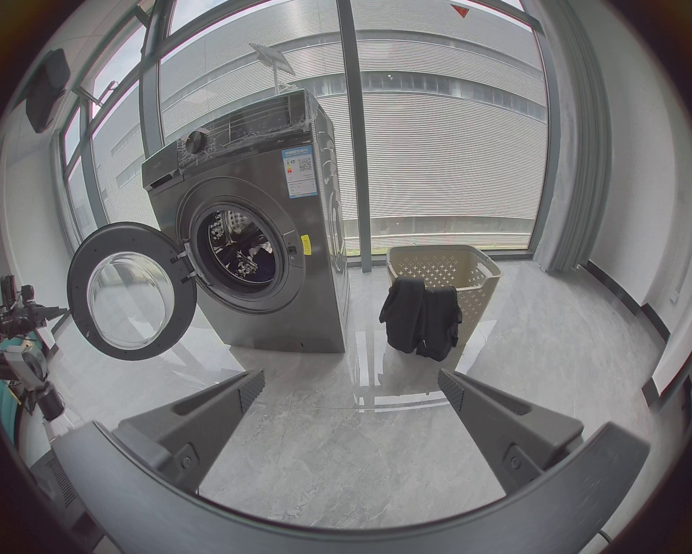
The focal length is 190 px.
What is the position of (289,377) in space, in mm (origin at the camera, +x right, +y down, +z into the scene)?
(-217, 389, 648)

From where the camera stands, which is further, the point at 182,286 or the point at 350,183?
the point at 350,183

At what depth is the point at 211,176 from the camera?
0.373 metres

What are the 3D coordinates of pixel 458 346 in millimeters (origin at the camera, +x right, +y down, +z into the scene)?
(469, 290, 675)

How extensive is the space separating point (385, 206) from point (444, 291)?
828 millimetres

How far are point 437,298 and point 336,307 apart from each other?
0.304 m

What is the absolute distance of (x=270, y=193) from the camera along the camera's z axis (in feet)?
1.306

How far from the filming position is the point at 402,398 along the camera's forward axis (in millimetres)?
541

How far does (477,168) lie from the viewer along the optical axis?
968 millimetres

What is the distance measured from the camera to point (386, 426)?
469 mm

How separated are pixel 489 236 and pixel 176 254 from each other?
1837 millimetres

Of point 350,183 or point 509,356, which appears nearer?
point 509,356

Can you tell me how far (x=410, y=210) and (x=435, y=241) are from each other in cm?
30.6

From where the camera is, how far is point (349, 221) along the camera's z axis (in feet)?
3.932

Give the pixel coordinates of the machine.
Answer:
(253, 238)

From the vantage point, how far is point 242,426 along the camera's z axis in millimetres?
476

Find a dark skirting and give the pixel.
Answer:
(619, 296)

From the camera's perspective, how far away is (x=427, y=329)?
1.764 ft
